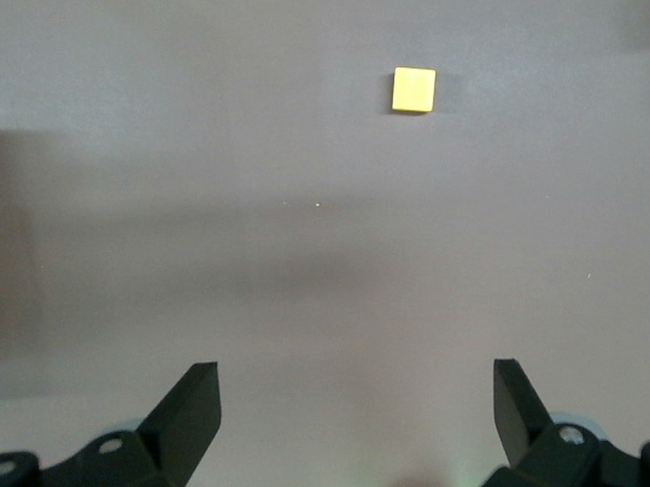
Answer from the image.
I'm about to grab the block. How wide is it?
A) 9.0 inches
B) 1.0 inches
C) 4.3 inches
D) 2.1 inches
D)
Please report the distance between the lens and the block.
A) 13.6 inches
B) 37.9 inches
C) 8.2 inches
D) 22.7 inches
D)
